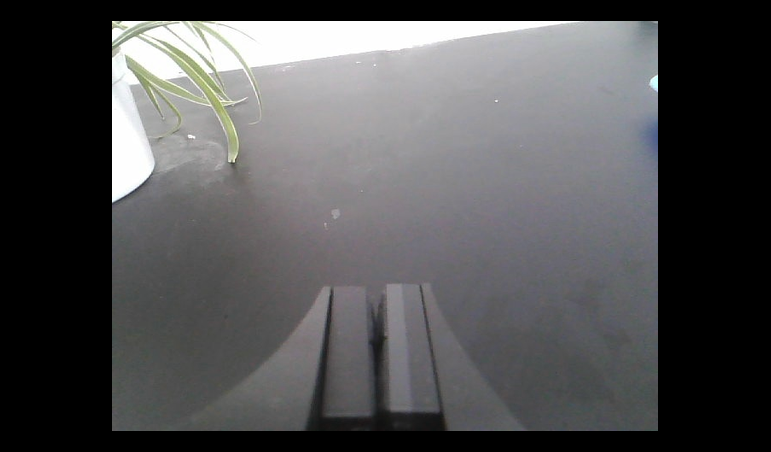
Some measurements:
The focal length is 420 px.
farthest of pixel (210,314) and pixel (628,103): Pixel (628,103).
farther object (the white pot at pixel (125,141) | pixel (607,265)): The white pot at pixel (125,141).
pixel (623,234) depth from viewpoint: 0.309 metres.
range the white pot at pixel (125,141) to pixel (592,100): 0.529 metres.
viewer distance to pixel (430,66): 0.653 metres.
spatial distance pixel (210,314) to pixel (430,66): 0.503 metres.
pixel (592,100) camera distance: 0.488 metres.
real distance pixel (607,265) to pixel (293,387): 0.272 metres.
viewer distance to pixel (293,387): 0.075 metres.
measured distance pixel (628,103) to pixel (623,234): 0.233 metres.
